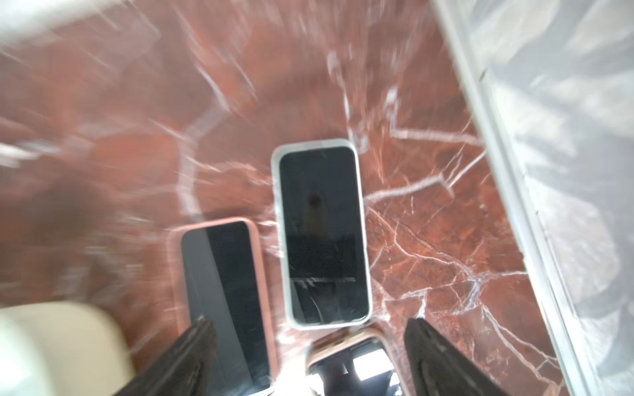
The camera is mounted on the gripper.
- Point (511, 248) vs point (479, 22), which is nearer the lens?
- point (511, 248)
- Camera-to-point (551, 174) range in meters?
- 0.224 m
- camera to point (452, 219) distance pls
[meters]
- 0.206 m
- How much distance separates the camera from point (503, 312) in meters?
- 0.203 m
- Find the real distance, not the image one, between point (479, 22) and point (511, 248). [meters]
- 0.227 m
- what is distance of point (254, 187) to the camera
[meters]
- 0.209 m
